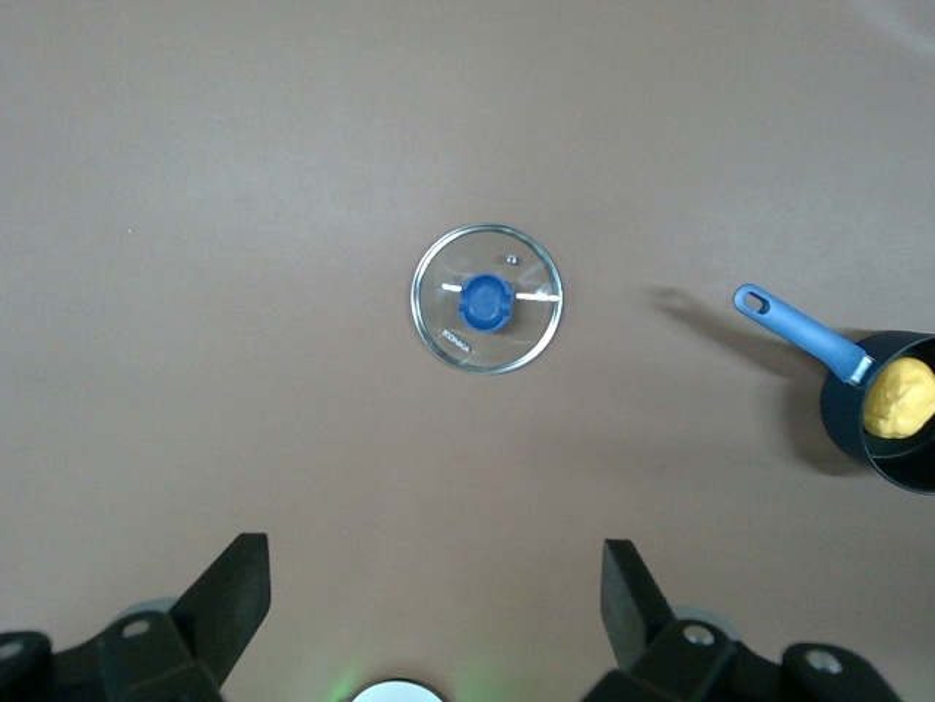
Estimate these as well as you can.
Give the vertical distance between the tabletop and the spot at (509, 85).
About 0.000 m

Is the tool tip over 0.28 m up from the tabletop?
Yes

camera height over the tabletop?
About 0.659 m

